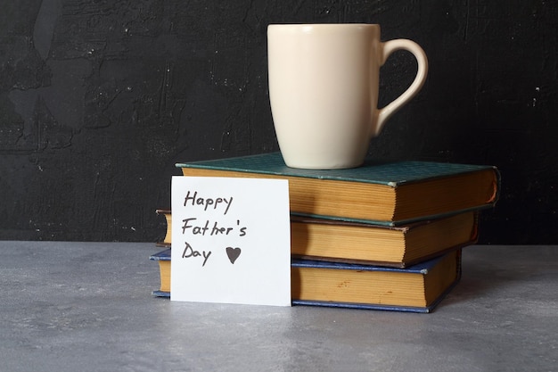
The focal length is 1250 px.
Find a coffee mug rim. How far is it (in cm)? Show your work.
Position in the image: (323, 25)
Edges: (267, 25), (379, 25)
Span in the image = 379 - 267 = 112 px
True span ≈ 8.3 cm
Distance = focal length * true span / span in the image = 1250 * 8.3 / 112 = 92.6 cm
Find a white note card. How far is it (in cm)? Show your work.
Position in the image: (230, 241)
Edges: (209, 177), (253, 304)
Span in the image = sqrt((253 - 209)^2 + (304 - 177)^2) = 134 px
True span ≈ 10.0 cm
Distance = focal length * true span / span in the image = 1250 * 10.0 / 134 = 93.3 cm
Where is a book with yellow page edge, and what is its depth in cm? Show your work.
Position in the image: (368, 187)
Edges: (184, 174), (496, 195)
Span in the image = sqrt((496 - 184)^2 + (195 - 174)^2) = 313 px
True span ≈ 23.2 cm
Distance = focal length * true span / span in the image = 1250 * 23.2 / 313 = 92.7 cm
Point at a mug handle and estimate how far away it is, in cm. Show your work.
Position in the image: (412, 86)
Edges: (376, 135), (413, 41)
Span in the image = sqrt((413 - 376)^2 + (135 - 41)^2) = 101 px
True span ≈ 7.7 cm
Distance = focal length * true span / span in the image = 1250 * 7.7 / 101 = 95.3 cm
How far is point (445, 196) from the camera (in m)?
0.947
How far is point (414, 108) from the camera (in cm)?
116.0
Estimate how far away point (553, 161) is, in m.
1.161
